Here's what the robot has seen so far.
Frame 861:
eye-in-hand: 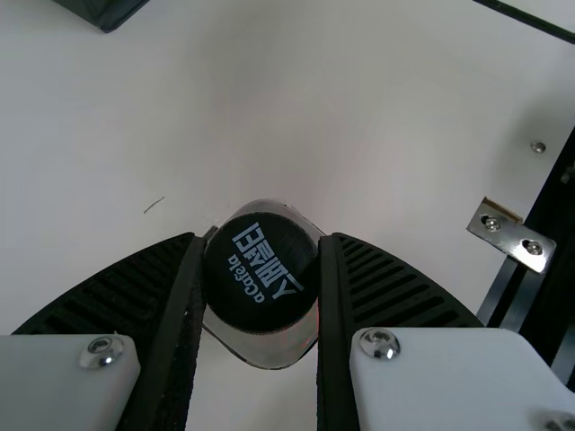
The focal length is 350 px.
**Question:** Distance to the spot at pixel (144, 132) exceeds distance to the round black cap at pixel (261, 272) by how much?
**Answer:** roughly 229 mm

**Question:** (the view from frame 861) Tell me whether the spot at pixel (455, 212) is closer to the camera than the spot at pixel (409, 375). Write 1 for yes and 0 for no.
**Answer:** 0

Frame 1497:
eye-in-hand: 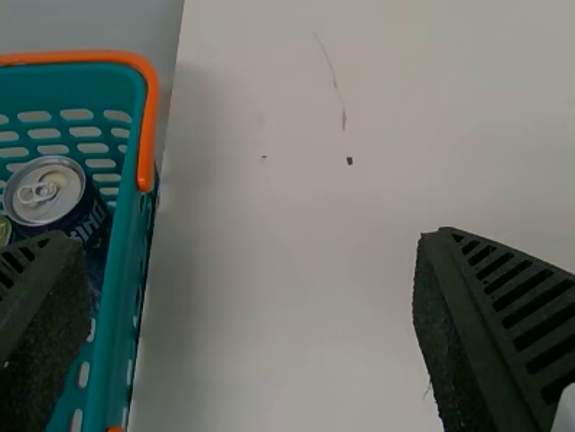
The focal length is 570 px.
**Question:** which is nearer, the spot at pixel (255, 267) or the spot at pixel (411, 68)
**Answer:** the spot at pixel (255, 267)

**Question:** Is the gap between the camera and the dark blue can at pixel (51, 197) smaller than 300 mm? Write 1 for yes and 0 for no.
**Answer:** 0

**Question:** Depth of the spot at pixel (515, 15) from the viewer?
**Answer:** roughly 442 mm

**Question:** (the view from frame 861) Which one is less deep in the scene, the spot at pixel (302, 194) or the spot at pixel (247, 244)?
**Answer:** the spot at pixel (247, 244)

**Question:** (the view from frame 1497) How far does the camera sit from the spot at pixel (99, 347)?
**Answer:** roughly 253 mm

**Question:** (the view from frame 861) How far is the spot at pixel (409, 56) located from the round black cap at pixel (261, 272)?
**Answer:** roughly 350 mm

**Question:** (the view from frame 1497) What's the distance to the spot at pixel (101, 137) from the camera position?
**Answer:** roughly 443 mm

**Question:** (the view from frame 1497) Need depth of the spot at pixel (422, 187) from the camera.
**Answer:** roughly 370 mm

